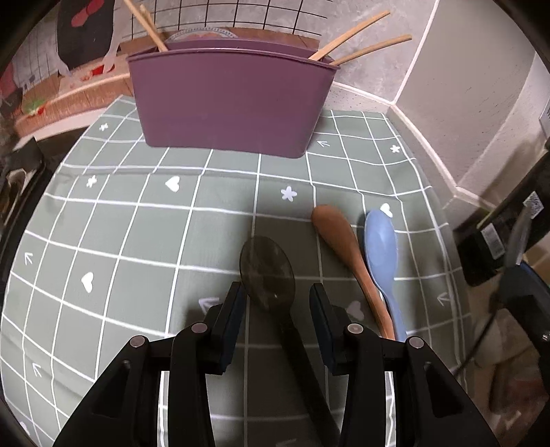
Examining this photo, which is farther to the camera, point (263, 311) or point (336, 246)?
point (336, 246)

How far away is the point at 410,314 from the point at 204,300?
156 millimetres

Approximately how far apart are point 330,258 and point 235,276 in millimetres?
69

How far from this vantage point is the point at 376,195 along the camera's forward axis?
0.654ft

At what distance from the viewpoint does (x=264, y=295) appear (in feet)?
0.416

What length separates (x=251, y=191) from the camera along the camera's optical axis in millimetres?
172

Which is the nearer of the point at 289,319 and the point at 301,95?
the point at 289,319

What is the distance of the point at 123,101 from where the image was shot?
0.717ft

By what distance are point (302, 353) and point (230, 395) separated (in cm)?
5.0

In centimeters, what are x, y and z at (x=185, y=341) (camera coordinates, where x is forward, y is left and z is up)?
(6.8, 3.5, -4.2)

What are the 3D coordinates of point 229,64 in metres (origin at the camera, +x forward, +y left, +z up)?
(0.122, 0.036, 0.129)

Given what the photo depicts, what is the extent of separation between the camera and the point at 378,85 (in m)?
0.245

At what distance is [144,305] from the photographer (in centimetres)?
11.0

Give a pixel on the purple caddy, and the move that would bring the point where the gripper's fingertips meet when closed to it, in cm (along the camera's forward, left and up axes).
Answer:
(227,103), offset (2.3, 4.1, 14.5)

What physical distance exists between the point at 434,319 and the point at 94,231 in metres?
0.300

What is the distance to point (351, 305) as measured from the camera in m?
0.135

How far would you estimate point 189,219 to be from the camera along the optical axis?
149 millimetres

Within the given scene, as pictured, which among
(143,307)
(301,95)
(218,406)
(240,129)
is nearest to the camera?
(218,406)
